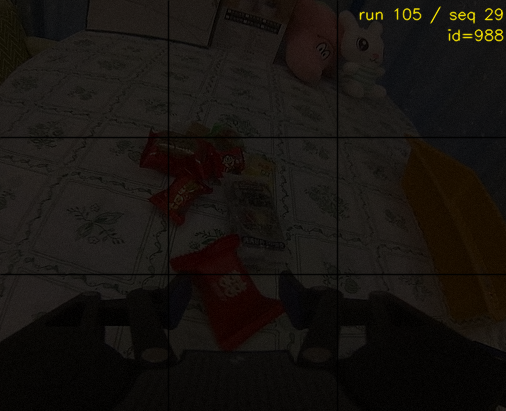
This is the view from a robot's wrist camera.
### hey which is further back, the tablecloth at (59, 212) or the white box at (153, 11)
The white box is further away.

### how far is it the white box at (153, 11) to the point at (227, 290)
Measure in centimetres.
52.0 cm or so.

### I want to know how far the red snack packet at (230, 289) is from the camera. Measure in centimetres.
Approximately 16.0 cm.

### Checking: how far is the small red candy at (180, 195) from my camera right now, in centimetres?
Maybe 20.5 cm.

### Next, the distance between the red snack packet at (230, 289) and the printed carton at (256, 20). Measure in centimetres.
That's roughly 50.5 cm.

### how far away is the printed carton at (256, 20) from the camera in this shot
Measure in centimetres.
Somewhere near 45.1 cm.

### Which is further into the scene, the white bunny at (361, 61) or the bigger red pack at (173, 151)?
Farther: the white bunny

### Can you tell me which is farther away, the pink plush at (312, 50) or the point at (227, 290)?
I think the pink plush at (312, 50).

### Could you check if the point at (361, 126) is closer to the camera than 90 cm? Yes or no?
yes

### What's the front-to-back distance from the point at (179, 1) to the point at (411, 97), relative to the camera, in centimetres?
I'd say 35.8 cm.

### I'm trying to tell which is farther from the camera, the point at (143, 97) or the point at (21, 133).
My answer is the point at (143, 97).

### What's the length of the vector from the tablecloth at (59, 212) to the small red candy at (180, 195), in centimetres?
It comes to 9.9 cm.

